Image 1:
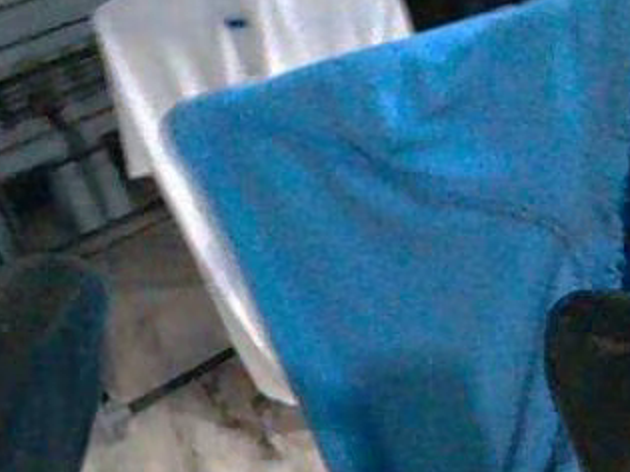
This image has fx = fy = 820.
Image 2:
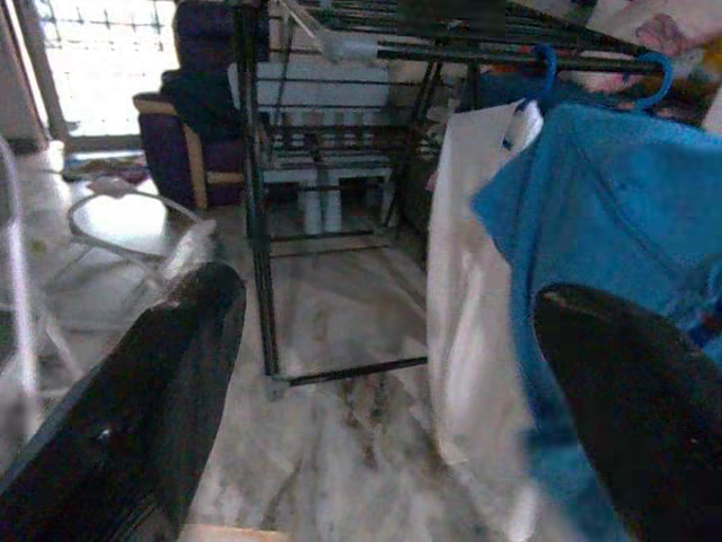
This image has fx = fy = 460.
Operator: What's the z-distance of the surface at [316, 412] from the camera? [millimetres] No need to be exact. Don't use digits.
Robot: one thousand fifty-five millimetres
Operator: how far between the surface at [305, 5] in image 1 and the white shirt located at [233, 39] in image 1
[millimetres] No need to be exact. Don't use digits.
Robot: ninety-six millimetres
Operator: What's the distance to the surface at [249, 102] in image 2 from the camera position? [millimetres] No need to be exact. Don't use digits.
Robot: nine hundred sixty-seven millimetres
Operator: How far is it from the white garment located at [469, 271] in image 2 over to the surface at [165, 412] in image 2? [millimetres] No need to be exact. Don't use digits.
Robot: six hundred twenty millimetres
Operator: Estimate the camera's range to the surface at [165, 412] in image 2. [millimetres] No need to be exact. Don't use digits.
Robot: sixty-two millimetres
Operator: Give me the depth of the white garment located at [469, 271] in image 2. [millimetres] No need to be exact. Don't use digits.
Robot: six hundred fifty-six millimetres
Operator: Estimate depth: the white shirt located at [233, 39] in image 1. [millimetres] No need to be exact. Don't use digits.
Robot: nine hundred fifty-nine millimetres
